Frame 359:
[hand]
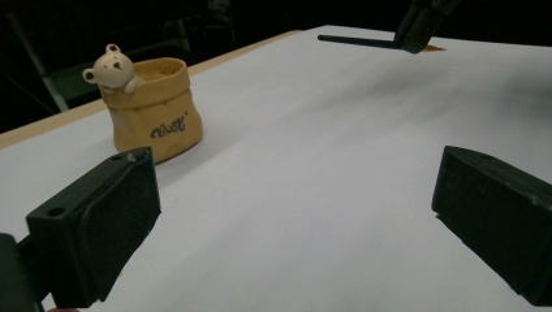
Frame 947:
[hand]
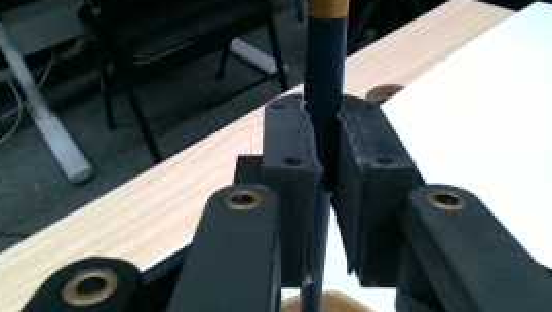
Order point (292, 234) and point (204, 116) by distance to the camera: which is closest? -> Point (292, 234) is nearer the lens.
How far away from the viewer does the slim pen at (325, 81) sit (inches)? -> Close to 3.7 inches.
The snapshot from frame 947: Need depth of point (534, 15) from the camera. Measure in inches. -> Point (534, 15) sits about 19.0 inches away.
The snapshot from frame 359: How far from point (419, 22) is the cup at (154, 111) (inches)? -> Roughly 10.2 inches in a straight line.
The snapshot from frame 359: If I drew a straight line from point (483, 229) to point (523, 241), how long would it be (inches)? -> 0.4 inches
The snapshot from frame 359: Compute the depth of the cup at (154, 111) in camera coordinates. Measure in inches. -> Somewhere near 9.5 inches.
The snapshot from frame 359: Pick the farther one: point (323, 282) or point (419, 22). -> Point (419, 22) is the farther one.
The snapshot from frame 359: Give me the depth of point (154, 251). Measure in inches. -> It's about 7.5 inches away.
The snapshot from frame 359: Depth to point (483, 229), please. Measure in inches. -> Its depth is about 3.0 inches.
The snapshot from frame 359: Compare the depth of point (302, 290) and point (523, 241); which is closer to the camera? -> Point (523, 241) sits closer.
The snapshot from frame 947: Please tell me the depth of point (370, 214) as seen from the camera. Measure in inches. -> Close to 3.2 inches.
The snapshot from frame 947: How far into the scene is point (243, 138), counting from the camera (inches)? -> The camera is 15.8 inches from point (243, 138).
